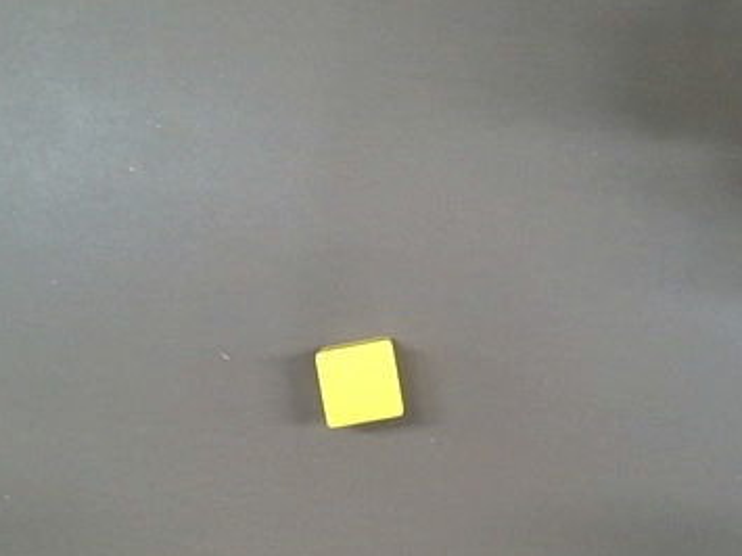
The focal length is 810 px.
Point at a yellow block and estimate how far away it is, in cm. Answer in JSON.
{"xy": [358, 371], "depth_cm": 51.5}
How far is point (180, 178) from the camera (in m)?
0.556
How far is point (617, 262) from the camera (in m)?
0.550
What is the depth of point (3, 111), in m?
0.557
